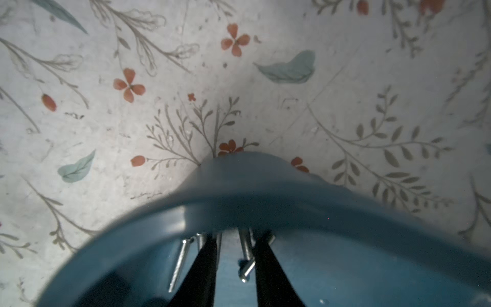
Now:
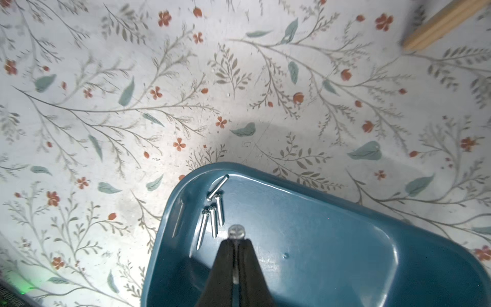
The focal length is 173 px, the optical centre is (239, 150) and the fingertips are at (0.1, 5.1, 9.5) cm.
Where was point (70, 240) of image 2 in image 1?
out of view
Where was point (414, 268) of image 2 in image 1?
out of view
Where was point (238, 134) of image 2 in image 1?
[272, 76]
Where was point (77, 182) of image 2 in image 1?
out of view
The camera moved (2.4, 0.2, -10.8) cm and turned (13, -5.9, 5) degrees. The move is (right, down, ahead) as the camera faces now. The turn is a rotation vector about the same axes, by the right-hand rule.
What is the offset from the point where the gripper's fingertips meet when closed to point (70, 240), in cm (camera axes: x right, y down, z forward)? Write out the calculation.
In image 1: out of view, so can't triangulate
Depth by eye ≈ 21.8 cm
Right of the camera ≈ -21.4 cm
Down from the camera ≈ 10.6 cm
From the fingertips = (right, down, depth) - fingertips = (-21.4, 10.6, 21.8) - (0.1, 5.1, 9.5) = (-21.5, 5.5, 12.3) cm
Between the fingers? no
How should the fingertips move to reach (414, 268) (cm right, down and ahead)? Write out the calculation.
In image 1: out of view, so can't triangulate
Depth by eye ≈ 16.3 cm
Right of the camera ≈ 16.7 cm
Down from the camera ≈ 10.4 cm
From the fingertips = (right, down, depth) - fingertips = (16.7, 10.4, 16.3) - (0.1, 5.1, 9.5) = (16.6, 5.3, 6.8) cm
Between the fingers? no
